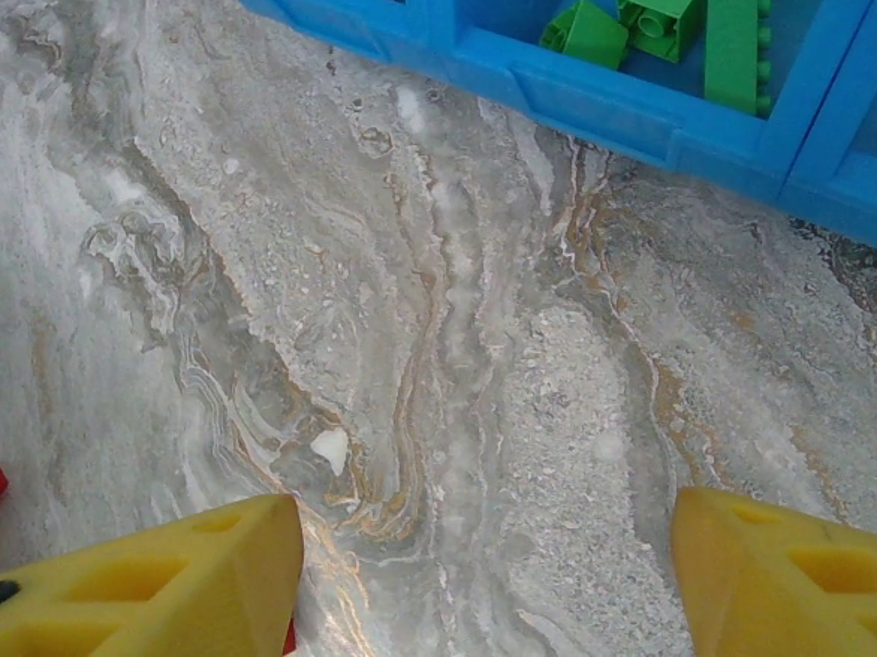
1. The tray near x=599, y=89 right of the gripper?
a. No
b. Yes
b. Yes
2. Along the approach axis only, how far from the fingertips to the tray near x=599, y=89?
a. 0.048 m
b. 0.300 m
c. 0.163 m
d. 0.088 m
c. 0.163 m
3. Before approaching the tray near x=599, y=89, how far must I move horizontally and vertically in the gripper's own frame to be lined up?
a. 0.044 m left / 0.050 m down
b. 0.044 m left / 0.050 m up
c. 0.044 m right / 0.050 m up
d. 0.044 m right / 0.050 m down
c. 0.044 m right / 0.050 m up
